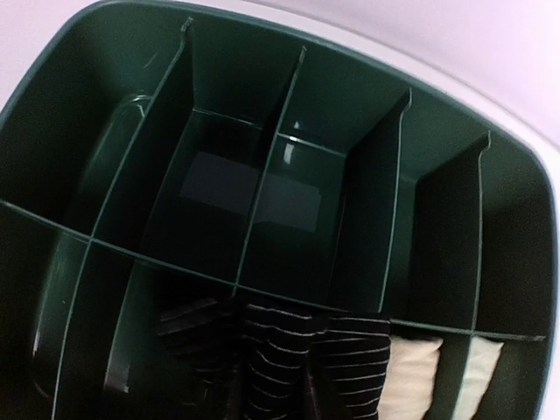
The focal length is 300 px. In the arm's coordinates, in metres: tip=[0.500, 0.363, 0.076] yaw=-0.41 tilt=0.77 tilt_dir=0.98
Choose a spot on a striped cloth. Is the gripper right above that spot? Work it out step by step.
Striped cloth: at (324, 346)
Going straight down, the gripper lands at: (249, 338)
Error right in the image ≈ 0.017 m
Error up in the image ≈ 0.006 m, after correcting for the viewing angle (in raw pixels, the point is below the landing spot)
Image right, in the arm's axes = (cos(yaw), sin(yaw)) = (cos(-0.41), sin(-0.41)) = (0.917, -0.399)
Image up, in the arm's axes = (-sin(yaw), cos(yaw)) = (0.399, 0.917)
Move = error right · image right + error up · image up = 0.017 · (0.917, -0.399) + 0.006 · (0.399, 0.917) = (0.018, -0.001) m
Goal = tip + move = (0.500, 0.363) + (0.018, -0.001) = (0.518, 0.362) m
Length of the move = √(0.018² + (-0.001)²) = 0.018 m
Lined up (within 0.02 m)? 0.018 < 0.02, so yes
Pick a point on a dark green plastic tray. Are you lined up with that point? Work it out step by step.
Dark green plastic tray: at (195, 152)
Going straight down, the gripper lands at: (249, 338)
Error right in the image ≈ -0.035 m
Error up in the image ≈ 0.113 m
Image right, in the arm's axes = (cos(yaw), sin(yaw)) = (cos(-0.41), sin(-0.41)) = (0.917, -0.399)
Image up, in the arm's axes = (-sin(yaw), cos(yaw)) = (0.399, 0.917)
Move = error right · image right + error up · image up = -0.035 · (0.917, -0.399) + 0.113 · (0.399, 0.917) = (0.013, 0.118) m
Goal = tip + move = (0.500, 0.363) + (0.013, 0.118) = (0.513, 0.481) m
Length of the move = √(0.013² + 0.118²) = 0.119 m
Lined up (within 0.02 m)? 0.119 ≥ 0.02, so no
